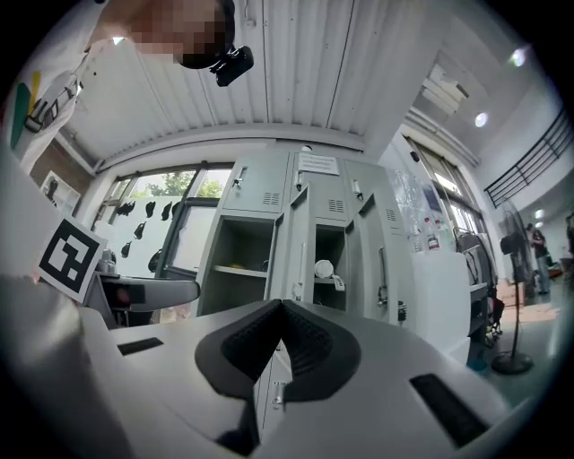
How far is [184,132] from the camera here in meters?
1.409

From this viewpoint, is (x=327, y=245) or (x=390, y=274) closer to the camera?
(x=390, y=274)

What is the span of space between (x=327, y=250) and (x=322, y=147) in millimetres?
1332

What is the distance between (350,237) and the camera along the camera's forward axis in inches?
19.84

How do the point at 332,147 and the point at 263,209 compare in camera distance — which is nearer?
the point at 263,209

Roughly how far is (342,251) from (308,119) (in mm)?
1664

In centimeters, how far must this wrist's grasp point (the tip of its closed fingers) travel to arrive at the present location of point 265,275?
41.6

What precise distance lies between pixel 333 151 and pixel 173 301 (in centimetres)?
182.8

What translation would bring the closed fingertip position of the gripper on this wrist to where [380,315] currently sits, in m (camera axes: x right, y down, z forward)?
(0.220, 0.128, 0.129)

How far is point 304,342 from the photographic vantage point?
7.6cm

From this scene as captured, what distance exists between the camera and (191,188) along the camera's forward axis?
1.462 m

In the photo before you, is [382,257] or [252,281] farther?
[252,281]

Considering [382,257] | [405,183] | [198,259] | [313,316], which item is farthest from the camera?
[198,259]

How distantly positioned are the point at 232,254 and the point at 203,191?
1.314m

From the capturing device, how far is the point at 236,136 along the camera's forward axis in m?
1.433

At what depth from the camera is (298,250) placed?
0.322m

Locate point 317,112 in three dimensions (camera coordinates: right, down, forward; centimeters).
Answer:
(39.5, -141.9, 125.7)

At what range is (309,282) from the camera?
0.238 m

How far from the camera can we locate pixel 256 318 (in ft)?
0.247

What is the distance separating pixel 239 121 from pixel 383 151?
1.849m

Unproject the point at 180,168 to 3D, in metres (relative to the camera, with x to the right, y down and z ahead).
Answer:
(-1.604, -1.012, 1.683)

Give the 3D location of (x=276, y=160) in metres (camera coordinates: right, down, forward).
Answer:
(-0.042, -0.401, 0.688)

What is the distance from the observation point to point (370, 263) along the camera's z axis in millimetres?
329

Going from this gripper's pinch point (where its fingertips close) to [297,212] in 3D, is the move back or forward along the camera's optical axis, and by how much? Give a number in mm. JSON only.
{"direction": "forward", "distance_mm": 282}

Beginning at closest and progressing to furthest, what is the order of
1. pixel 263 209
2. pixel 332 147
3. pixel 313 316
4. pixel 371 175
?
pixel 313 316 < pixel 263 209 < pixel 371 175 < pixel 332 147

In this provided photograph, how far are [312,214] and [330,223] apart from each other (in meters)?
0.286

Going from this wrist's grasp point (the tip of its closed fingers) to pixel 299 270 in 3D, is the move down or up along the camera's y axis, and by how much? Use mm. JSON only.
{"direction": "down", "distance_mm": 29}
